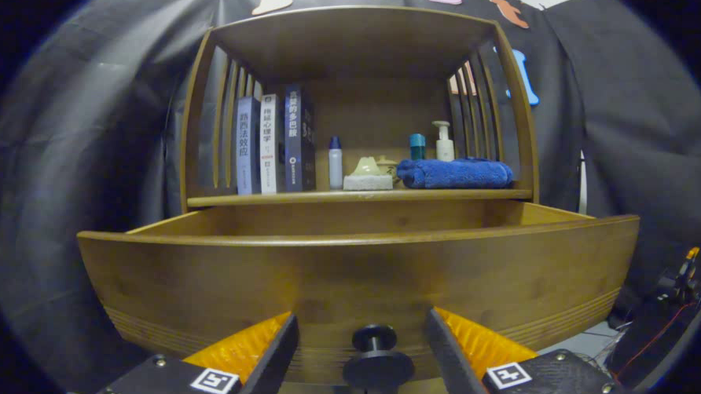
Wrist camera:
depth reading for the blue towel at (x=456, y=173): 377 mm
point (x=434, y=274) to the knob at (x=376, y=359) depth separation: 31 mm
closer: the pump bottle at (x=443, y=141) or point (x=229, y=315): point (x=229, y=315)
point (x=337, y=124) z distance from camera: 683 mm
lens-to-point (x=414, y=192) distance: 346 mm
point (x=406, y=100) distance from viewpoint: 676 mm
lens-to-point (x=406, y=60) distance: 561 mm
